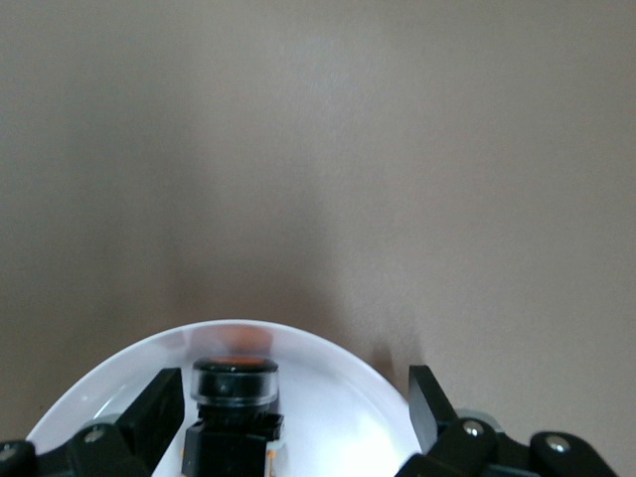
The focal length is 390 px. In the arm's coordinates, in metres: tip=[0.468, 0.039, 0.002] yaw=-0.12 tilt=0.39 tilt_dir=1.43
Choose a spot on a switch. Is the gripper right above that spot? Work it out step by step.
Switch: at (235, 397)
Spot straight below the gripper: (295, 380)
Error right in the image ≈ -0.022 m
Error up in the image ≈ -0.005 m
Image right, in the arm's axes = (cos(yaw), sin(yaw)) = (cos(-0.12), sin(-0.12)) = (0.993, -0.120)
Image up, in the arm's axes = (-sin(yaw), cos(yaw)) = (0.120, 0.993)
Move = error right * image right + error up * image up = -0.022 * (0.993, -0.120) + (-0.005) * (0.120, 0.993) = (-0.022, -0.002) m
Goal = tip + move = (0.468, 0.039) + (-0.022, -0.002) = (0.446, 0.037) m
Length of the move = sqrt((-0.022)^2 + (-0.002)^2) = 0.022 m
Lined up (within 0.02 m)? 0.022 >= 0.02, so no
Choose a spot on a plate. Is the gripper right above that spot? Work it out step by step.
Plate: at (343, 397)
Spot straight below the gripper: (295, 380)
Error right in the image ≈ 0.021 m
Error up in the image ≈ -0.008 m
Image right, in the arm's axes = (cos(yaw), sin(yaw)) = (cos(-0.12), sin(-0.12)) = (0.993, -0.120)
Image up, in the arm's axes = (-sin(yaw), cos(yaw)) = (0.120, 0.993)
Move = error right * image right + error up * image up = 0.021 * (0.993, -0.120) + (-0.008) * (0.120, 0.993) = (0.020, -0.010) m
Goal = tip + move = (0.468, 0.039) + (0.020, -0.010) = (0.488, 0.029) m
Length of the move = sqrt(0.020^2 + (-0.010)^2) = 0.022 m
Lined up (within 0.02 m)? 0.022 >= 0.02, so no
